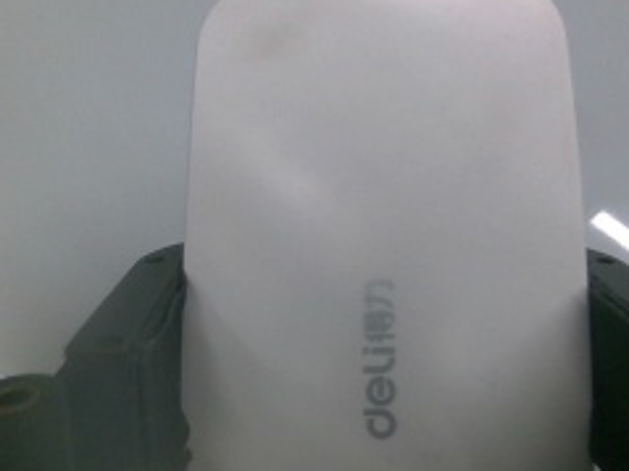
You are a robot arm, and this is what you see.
Along the viewing direction, how far away is the eraser at pixel column 390, row 259?
8.1cm
Along the viewing direction, how far away is the point at column 222, row 446?
8.0cm
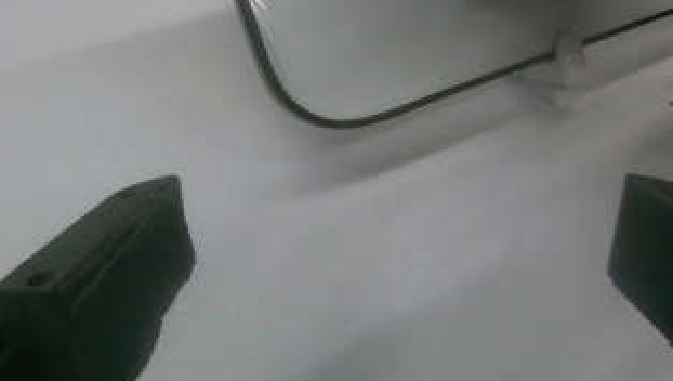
Along the viewing direction, how far away is the white foot clip at pixel column 557, row 72?
20.7cm
Along the viewing direction, how far away is the point at column 124, row 120?
22.3cm
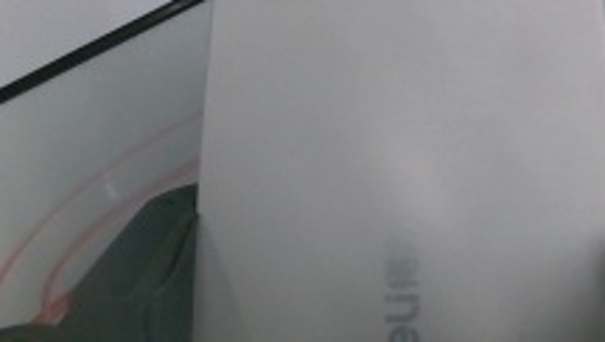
Along the viewing direction, how far away is the white eraser at pixel column 407, row 231?
8.1cm
Along the viewing direction, how far away is the point at column 544, row 326?
7.7cm
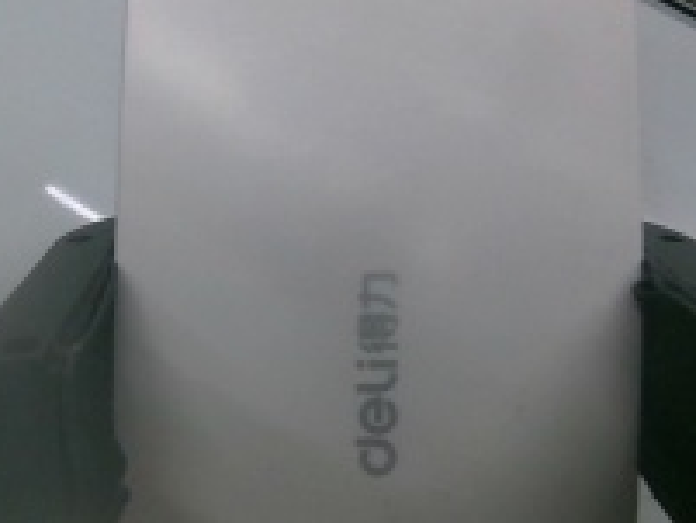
Along the viewing direction, how far away is the eraser at pixel column 372, row 258?
8.5cm
Along the viewing direction, how far away is the point at column 112, row 386?
8.4cm
